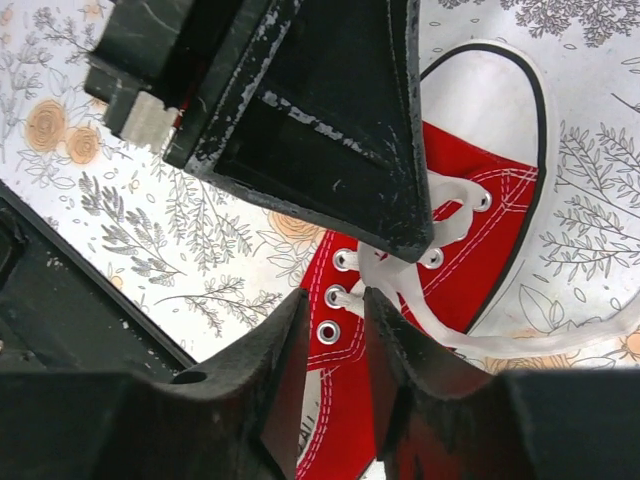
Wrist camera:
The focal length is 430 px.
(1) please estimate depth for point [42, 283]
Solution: 31.1 cm
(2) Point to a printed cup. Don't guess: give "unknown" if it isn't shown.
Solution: unknown
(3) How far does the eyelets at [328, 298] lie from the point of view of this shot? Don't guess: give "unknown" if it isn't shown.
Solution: 18.2 cm
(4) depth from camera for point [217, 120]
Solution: 9.1 cm
